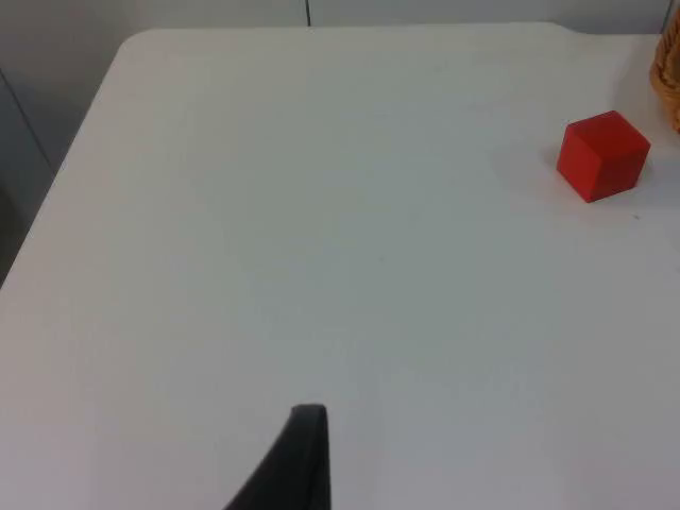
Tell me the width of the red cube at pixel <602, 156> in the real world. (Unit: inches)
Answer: 2.9
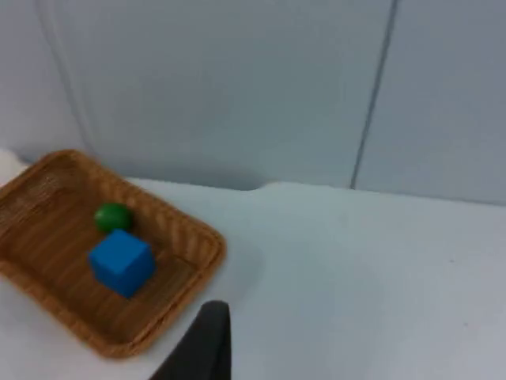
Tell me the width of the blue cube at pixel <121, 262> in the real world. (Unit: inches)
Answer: 2.8
